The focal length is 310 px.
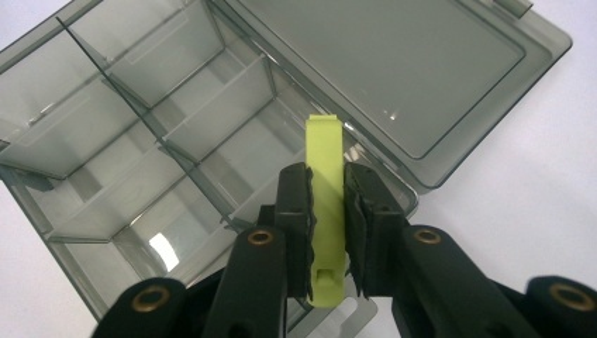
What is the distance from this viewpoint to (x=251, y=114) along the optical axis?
178 mm

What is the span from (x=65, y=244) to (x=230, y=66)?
12.9 cm

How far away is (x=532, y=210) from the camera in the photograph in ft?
0.53

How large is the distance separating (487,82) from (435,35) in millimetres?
41

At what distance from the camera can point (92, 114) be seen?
0.524 feet

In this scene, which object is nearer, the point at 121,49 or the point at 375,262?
the point at 375,262

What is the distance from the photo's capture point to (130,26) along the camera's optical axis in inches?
7.37

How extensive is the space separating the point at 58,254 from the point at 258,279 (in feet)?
0.40

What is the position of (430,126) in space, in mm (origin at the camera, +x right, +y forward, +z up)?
(74, 170, 24)

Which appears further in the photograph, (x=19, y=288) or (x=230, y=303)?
(x=19, y=288)

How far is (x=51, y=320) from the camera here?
0.16 metres

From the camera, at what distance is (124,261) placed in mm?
166

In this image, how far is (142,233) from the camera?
170 millimetres

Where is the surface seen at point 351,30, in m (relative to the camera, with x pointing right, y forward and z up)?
(0.033, 0.189, 0.086)

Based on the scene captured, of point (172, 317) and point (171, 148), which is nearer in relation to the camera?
point (172, 317)

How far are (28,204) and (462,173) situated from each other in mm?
217

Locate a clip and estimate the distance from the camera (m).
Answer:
[324, 175], 0.089 m

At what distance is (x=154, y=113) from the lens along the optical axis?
18.6 centimetres
